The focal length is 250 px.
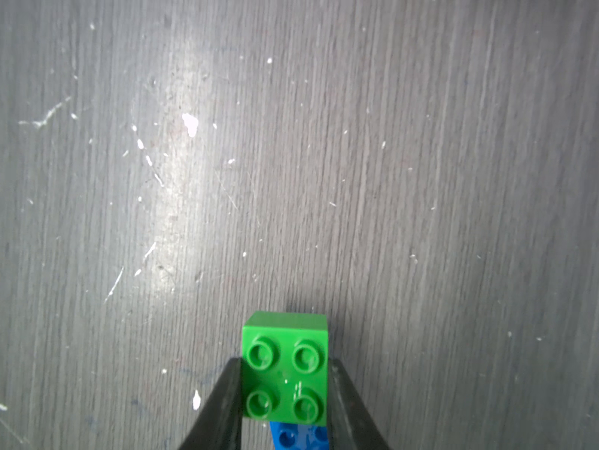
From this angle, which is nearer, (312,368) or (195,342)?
(312,368)

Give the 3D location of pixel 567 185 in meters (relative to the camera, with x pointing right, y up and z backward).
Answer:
(0.130, 0.018, -0.126)

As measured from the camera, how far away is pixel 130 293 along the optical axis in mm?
135

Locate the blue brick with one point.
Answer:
(296, 438)

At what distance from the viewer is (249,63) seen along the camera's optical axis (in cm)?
12.7

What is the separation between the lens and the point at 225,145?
5.10 inches

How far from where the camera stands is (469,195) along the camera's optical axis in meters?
0.127

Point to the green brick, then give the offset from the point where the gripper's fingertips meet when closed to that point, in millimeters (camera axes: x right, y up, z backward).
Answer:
(284, 374), offset (-3, 2, 6)

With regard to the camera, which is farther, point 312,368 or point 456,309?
point 456,309

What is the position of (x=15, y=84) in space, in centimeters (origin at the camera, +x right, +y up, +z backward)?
(-15.2, 7.0, -13.1)

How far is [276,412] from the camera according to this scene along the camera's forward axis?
0.086 m

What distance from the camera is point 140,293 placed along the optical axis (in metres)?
0.135

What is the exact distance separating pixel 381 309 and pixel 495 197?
0.251 ft

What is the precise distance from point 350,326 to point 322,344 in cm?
4.9

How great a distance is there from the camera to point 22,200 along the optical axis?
0.440 ft

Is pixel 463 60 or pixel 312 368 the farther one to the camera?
pixel 463 60

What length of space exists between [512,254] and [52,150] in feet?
0.803

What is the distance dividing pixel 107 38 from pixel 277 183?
4.46 inches

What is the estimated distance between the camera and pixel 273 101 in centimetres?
12.8
